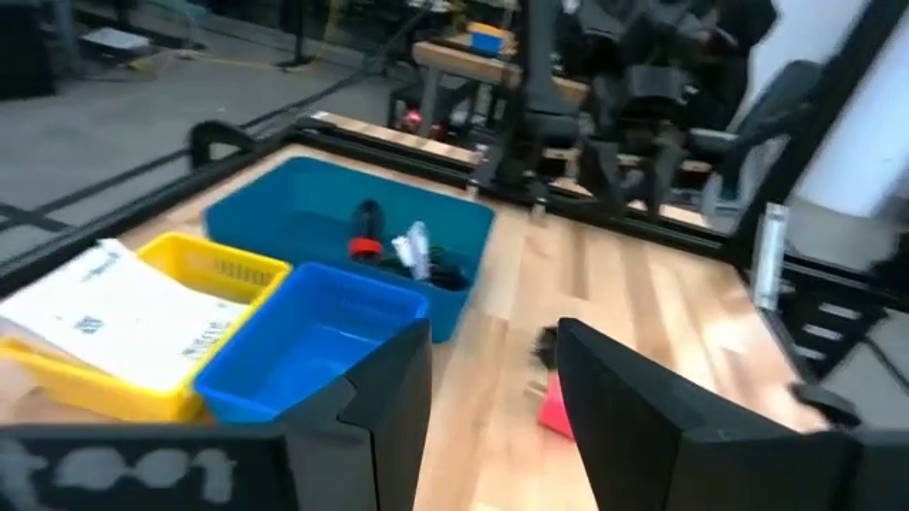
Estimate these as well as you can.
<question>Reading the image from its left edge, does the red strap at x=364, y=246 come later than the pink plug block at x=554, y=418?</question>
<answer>no</answer>
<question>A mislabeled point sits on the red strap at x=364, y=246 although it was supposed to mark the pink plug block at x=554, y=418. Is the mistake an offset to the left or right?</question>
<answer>left</answer>
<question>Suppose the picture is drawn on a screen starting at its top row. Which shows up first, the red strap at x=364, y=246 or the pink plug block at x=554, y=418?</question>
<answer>the red strap</answer>
